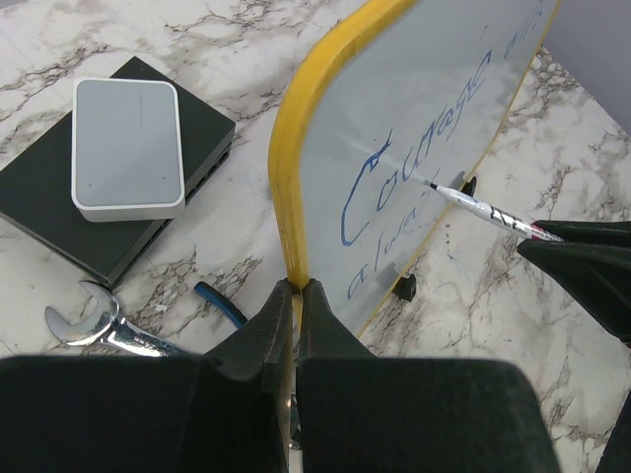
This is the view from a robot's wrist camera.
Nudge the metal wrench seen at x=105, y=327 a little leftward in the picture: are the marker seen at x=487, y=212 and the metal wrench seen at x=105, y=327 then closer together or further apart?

Further apart.

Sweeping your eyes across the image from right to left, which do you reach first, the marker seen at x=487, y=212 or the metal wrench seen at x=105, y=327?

The marker.

